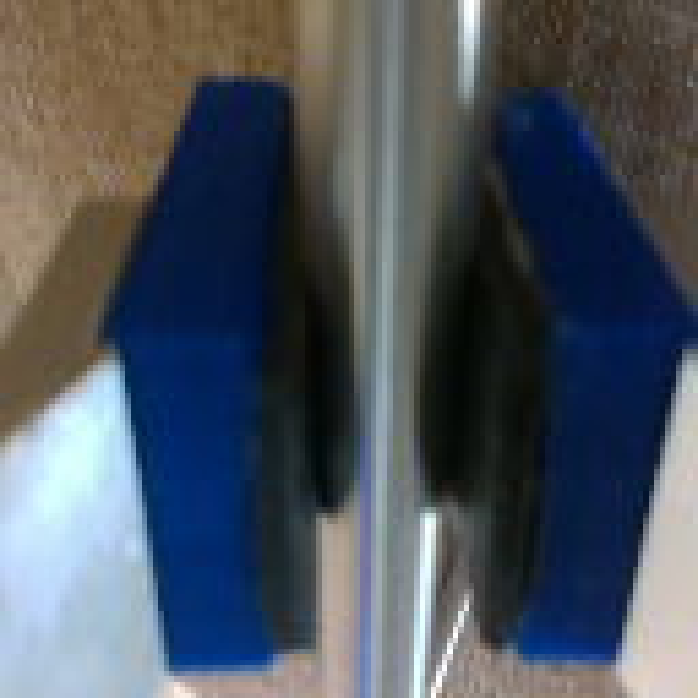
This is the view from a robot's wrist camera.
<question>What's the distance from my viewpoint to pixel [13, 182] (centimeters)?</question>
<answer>17.4 centimeters, roughly.</answer>
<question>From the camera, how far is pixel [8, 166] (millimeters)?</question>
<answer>Maybe 172 millimeters.</answer>
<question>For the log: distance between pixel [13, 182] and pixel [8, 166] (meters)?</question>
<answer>0.003 meters</answer>
